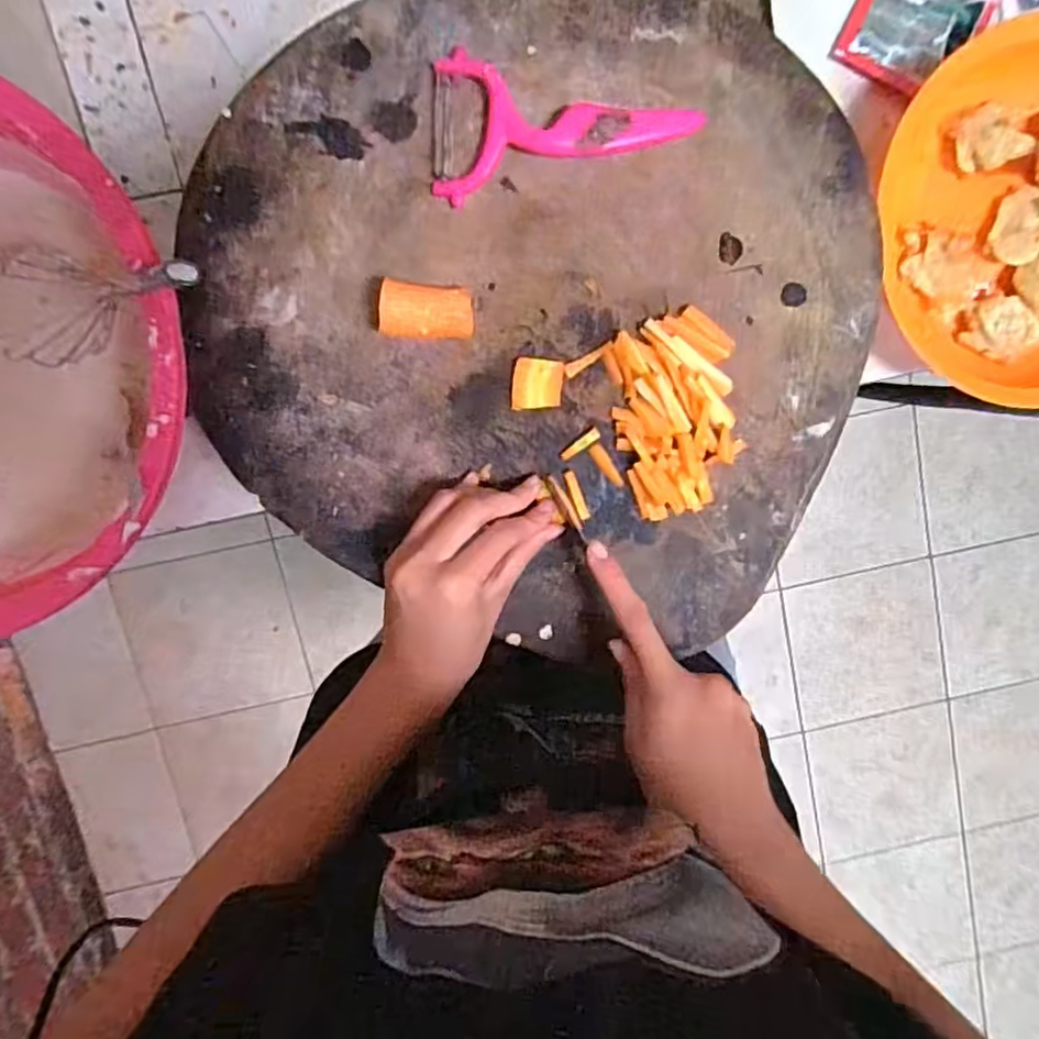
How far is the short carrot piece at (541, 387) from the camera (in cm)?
36.3
